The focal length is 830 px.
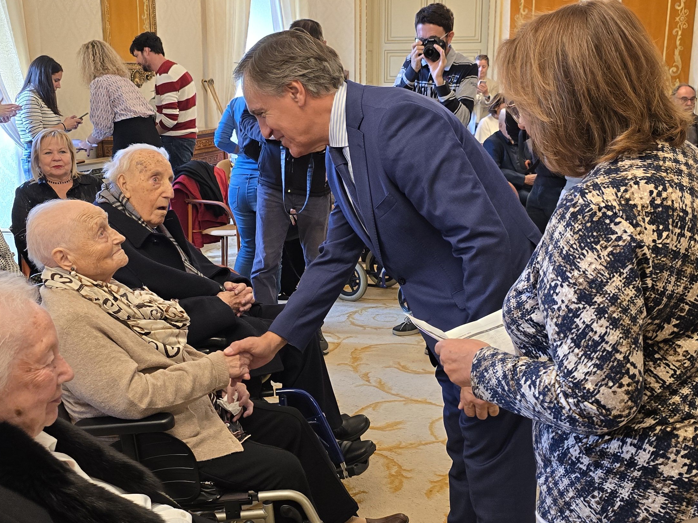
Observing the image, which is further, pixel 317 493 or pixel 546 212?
pixel 546 212

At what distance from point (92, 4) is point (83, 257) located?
4.58 metres

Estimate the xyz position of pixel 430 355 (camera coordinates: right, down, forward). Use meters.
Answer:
(0.20, 0.23, 2.01)

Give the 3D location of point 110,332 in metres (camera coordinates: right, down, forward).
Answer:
(-0.56, 0.17, 1.96)

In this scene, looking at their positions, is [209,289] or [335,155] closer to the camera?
[335,155]

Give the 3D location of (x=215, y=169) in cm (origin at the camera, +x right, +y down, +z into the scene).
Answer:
(-83, -57, 525)

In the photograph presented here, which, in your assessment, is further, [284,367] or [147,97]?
[147,97]

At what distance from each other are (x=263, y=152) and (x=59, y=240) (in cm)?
205

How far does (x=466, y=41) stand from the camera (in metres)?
10.1

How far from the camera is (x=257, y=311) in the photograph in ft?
10.2

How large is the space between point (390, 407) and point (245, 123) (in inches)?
63.8

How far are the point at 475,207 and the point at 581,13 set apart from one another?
1.98 ft

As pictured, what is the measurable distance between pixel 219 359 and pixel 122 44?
4988mm

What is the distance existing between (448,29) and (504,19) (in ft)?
17.8

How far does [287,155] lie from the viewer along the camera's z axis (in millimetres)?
3919

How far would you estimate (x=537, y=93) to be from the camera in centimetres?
114

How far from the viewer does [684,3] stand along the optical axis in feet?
30.5

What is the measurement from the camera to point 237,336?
2.78 m

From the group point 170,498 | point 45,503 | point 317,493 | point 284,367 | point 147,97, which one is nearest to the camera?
point 45,503

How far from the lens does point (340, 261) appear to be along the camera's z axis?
214cm

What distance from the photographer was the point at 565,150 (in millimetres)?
1149

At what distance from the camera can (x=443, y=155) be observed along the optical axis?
1726 mm

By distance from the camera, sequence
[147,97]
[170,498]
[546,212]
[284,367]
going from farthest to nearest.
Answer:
[147,97] → [546,212] → [284,367] → [170,498]
